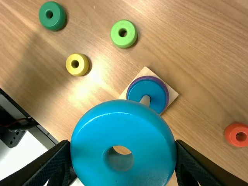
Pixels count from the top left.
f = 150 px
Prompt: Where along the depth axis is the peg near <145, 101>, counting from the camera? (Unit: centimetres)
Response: 22.6 cm

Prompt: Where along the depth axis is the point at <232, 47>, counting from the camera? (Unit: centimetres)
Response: 26.9 cm

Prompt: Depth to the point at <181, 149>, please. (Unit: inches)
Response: 3.0 in

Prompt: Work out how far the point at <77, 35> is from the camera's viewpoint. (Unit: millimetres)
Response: 328 mm

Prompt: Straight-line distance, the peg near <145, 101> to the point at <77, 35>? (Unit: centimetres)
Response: 21.6 cm

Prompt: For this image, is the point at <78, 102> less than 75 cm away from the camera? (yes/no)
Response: yes

